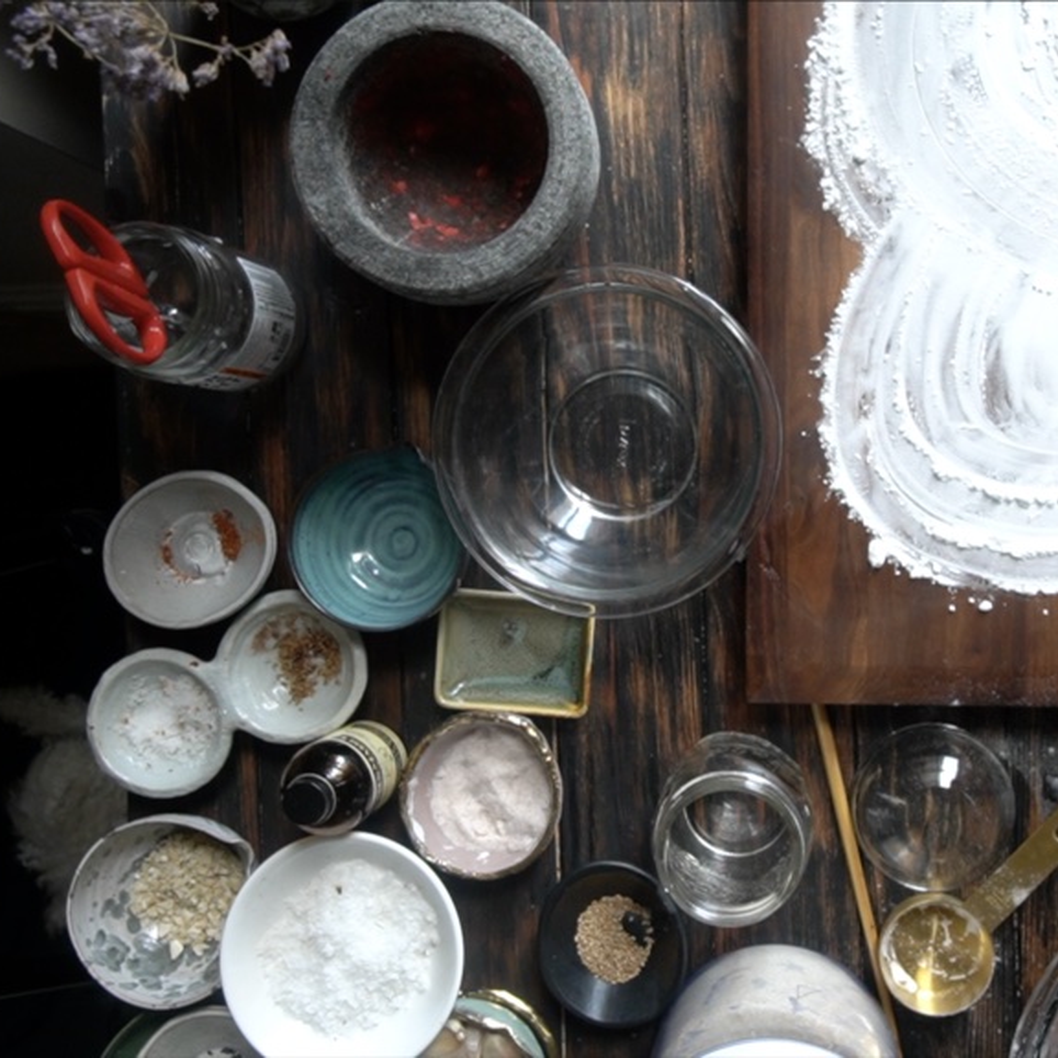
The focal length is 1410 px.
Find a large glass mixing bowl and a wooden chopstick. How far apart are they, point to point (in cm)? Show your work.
Large glass mixing bowl: pixel (605, 439), depth ≈ 75.9 cm
Wooden chopstick: pixel (855, 864), depth ≈ 75.5 cm
Difference across the image ≈ 26.5 cm
Depth difference = 75.9 - 75.5 = 0.4 cm
Total distance = √(difference across the image² + depth difference²) = √(26.5² + 0.4²) = 26.5 cm
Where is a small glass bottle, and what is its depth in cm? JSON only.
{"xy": [206, 311], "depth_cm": 70.1}
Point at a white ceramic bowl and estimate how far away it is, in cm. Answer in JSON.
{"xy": [129, 934], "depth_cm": 75.1}
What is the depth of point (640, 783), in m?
0.765
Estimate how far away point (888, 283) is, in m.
0.749
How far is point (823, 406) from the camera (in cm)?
74.9
